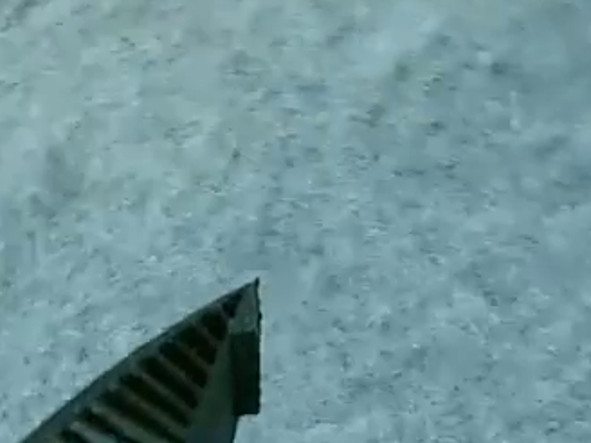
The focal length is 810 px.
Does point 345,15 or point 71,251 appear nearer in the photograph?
point 345,15

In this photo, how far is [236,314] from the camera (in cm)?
12.3

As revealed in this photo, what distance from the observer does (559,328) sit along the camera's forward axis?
0.620ft

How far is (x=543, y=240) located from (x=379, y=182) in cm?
4.0

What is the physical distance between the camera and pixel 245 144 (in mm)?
195

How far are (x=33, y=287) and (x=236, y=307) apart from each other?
0.107 meters

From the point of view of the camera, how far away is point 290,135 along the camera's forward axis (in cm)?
19.2

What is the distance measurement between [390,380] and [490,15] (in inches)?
3.52

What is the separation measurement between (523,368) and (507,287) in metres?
0.020

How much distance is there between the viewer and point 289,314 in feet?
0.660

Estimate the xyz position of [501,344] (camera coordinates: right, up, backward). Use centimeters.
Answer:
(4.9, -2.9, -19.3)

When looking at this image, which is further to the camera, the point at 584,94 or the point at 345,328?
the point at 345,328

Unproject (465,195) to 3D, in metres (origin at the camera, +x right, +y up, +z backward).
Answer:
(0.039, 0.006, -0.187)

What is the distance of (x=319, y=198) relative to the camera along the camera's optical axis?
0.194 m

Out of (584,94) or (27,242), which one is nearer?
(584,94)

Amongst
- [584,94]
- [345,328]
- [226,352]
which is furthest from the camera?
[345,328]

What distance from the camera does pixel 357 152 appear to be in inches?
7.48

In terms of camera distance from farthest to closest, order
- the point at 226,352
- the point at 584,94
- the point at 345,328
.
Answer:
the point at 345,328
the point at 584,94
the point at 226,352

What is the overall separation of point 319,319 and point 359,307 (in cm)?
1.0

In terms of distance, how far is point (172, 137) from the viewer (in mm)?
198

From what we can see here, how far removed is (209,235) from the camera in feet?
0.660

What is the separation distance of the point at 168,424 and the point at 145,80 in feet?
0.382

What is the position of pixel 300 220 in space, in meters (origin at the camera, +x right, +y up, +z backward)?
(0.001, 0.000, -0.196)
